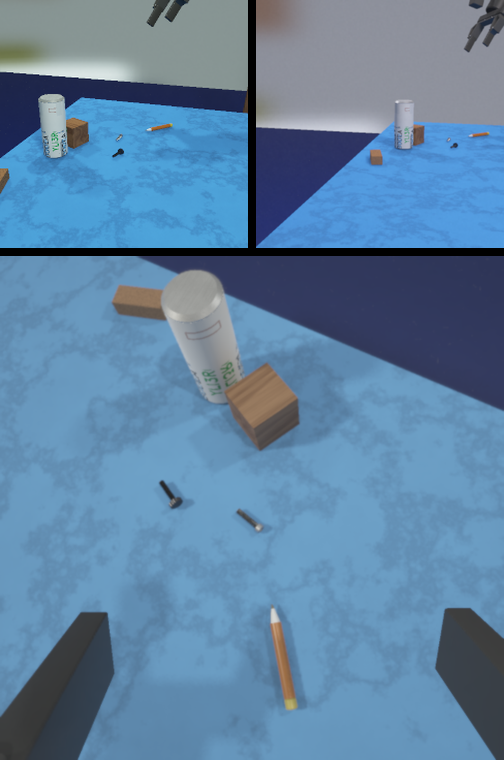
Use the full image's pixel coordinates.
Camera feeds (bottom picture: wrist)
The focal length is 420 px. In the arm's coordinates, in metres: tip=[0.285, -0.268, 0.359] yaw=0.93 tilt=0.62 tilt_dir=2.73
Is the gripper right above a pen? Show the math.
Pen: at (283, 661)
Where the gripper would land if lowered straight down: (301, 637)
Error right in the image ~ -0.016 m
Error up in the image ~ -0.020 m
Image right, in the arm's axes = (cos(yaw), sin(yaw)) = (cos(0.93), sin(0.93)) = (0.598, 0.802)
Image up, in the arm's axes = (-sin(yaw), cos(yaw)) = (-0.802, 0.598)
Move = error right * image right + error up * image up = -0.016 * (0.598, 0.802) + (-0.020) * (-0.802, 0.598) = (0.006, -0.025) m
New position = tip + move = (0.285, -0.268) + (0.006, -0.025) = (0.291, -0.293) m
Length of the move = sqrt(0.006**2 + (-0.025)**2) = 0.026 m
Lined up (within 0.02 m)? 0.026 >= 0.02, so no
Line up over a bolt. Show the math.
Bolt: at (250, 521)
Where the gripper would land if lowered straight down: (301, 637)
Error right in the image ~ -0.045 m
Error up in the image ~ 0.110 m
Image right, in the arm's axes = (cos(yaw), sin(yaw)) = (cos(0.93), sin(0.93)) = (0.598, 0.802)
Image up, in the arm's axes = (-sin(yaw), cos(yaw)) = (-0.802, 0.598)
Move = error right * image right + error up * image up = -0.045 * (0.598, 0.802) + 0.110 * (-0.802, 0.598) = (-0.115, 0.030) m
New position = tip + move = (0.285, -0.268) + (-0.115, 0.030) = (0.170, -0.238) m
Length of the move = sqrt((-0.115)**2 + 0.030**2) = 0.119 m
Lined up before the move (within 0.02 m)? 0.119 >= 0.02, so no
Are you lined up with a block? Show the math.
Block: at (263, 406)
Where the gripper would land if lowered straight down: (301, 637)
Error right in the image ~ -0.024 m
Error up in the image ~ 0.210 m
Image right, in the arm's axes = (cos(yaw), sin(yaw)) = (cos(0.93), sin(0.93)) = (0.598, 0.802)
Image up, in the arm's axes = (-sin(yaw), cos(yaw)) = (-0.802, 0.598)
Move = error right * image right + error up * image up = -0.024 * (0.598, 0.802) + 0.210 * (-0.802, 0.598) = (-0.183, 0.106) m
New position = tip + move = (0.285, -0.268) + (-0.183, 0.106) = (0.102, -0.162) m
Length of the move = sqrt((-0.183)**2 + 0.106**2) = 0.211 m
Lined up (within 0.02 m)? 0.211 >= 0.02, so no
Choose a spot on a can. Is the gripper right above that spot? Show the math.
Can: at (204, 331)
Where the gripper would land if lowered straight down: (301, 637)
Error right in the image ~ -0.068 m
Error up in the image ~ 0.247 m
Image right, in the arm's axes = (cos(yaw), sin(yaw)) = (cos(0.93), sin(0.93)) = (0.598, 0.802)
Image up, in the arm's axes = (-sin(yaw), cos(yaw)) = (-0.802, 0.598)
Move = error right * image right + error up * image up = -0.068 * (0.598, 0.802) + 0.247 * (-0.802, 0.598) = (-0.239, 0.093) m
New position = tip + move = (0.285, -0.268) + (-0.239, 0.093) = (0.046, -0.175) m
Length of the move = sqrt((-0.239)**2 + 0.093**2) = 0.256 m
Lined up (within 0.02 m)? 0.256 >= 0.02, so no
